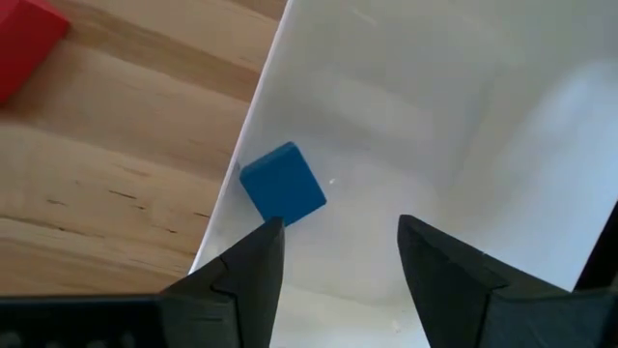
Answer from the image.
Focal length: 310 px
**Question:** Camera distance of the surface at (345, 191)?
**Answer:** It's roughly 18.3 centimeters from the lens.

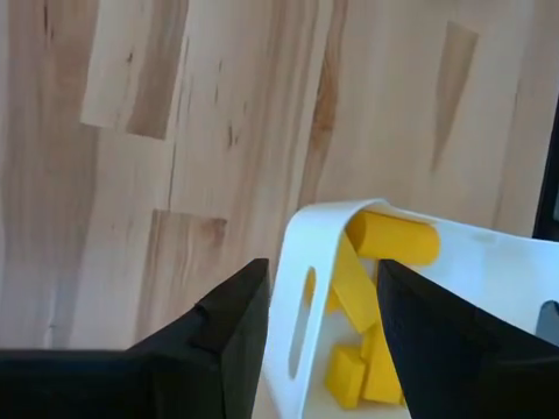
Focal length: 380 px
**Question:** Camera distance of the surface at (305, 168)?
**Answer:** It's roughly 25.1 centimeters from the lens.

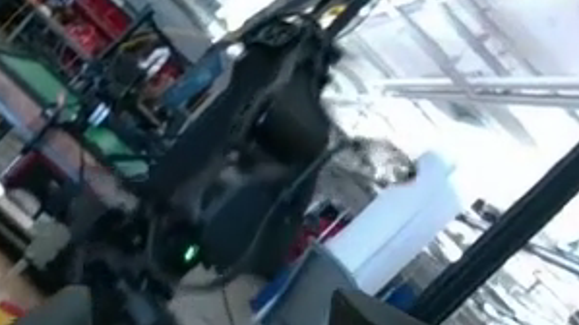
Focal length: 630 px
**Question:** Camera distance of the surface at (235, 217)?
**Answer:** It's roughly 44.3 centimeters from the lens.

